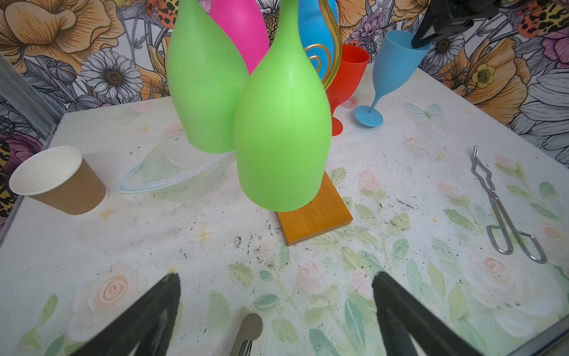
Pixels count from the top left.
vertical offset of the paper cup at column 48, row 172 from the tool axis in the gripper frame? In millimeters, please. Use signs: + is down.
62
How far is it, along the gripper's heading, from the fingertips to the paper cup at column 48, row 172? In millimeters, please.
238
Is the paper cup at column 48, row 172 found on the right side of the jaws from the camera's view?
no
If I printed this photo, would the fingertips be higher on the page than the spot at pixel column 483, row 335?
yes
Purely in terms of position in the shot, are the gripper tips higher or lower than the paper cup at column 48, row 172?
lower
